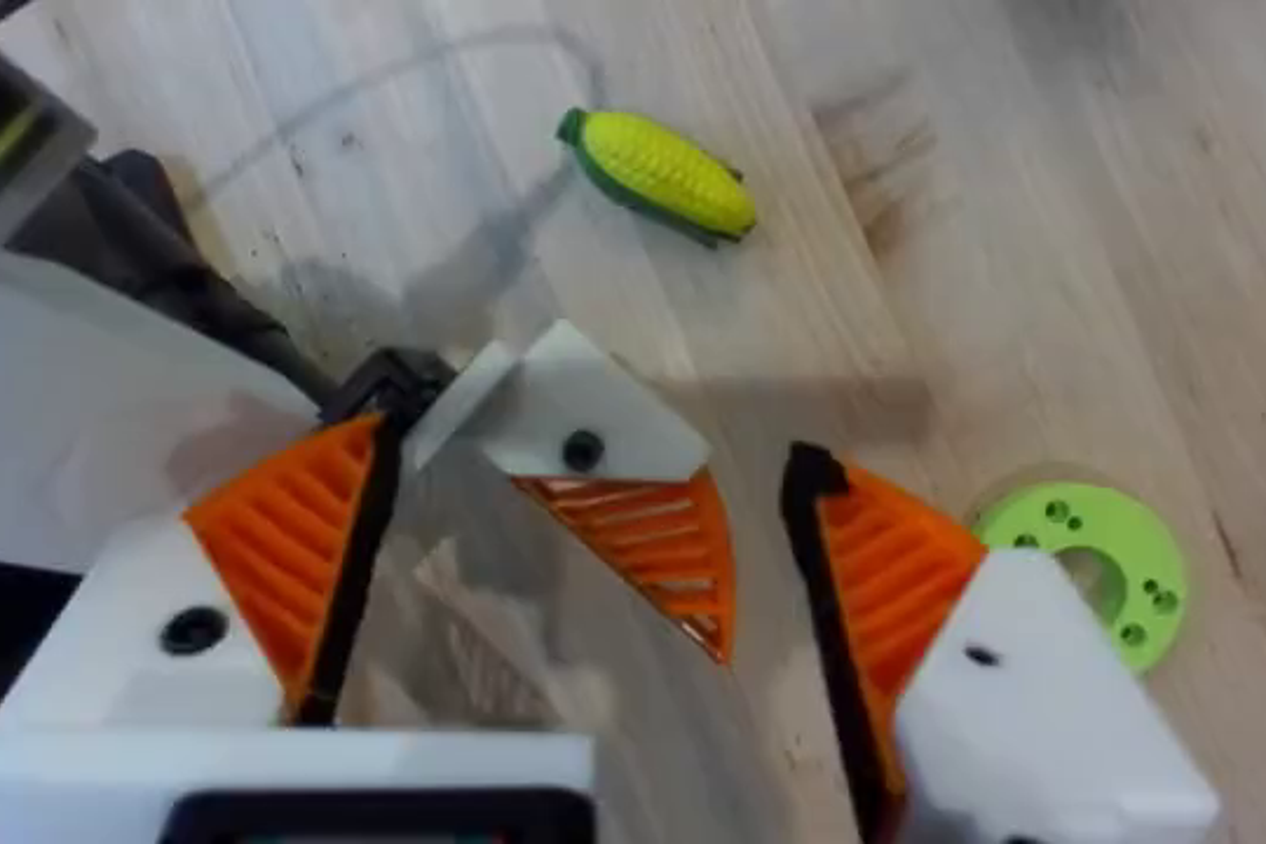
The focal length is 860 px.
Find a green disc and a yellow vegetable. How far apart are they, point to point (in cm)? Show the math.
Green disc: pixel (1074, 519), depth ~ 36.0 cm
Yellow vegetable: pixel (648, 165), depth ~ 36.1 cm
Offset across the image ~ 23.3 cm
Depth offset = 36.1 - 36.0 = 0.1 cm
Straight-line distance = sqrt(offset across the image**2 + depth offset**2) = sqrt(23.3**2 + 0.1**2) = 23.3 cm
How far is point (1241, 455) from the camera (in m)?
0.37
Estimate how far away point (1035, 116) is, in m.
0.37
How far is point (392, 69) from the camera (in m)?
0.40
